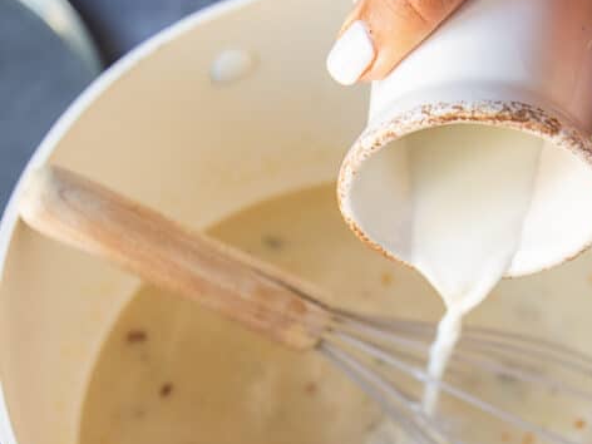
need width of the wooden whisk handle at 172,256
Reply in plain English. Answer: 2.0 cm wide.
What depth does the camera see the wooden whisk handle at 172,256 at? Reply in plain English. Answer: The camera is 57.0 cm from the wooden whisk handle at 172,256.
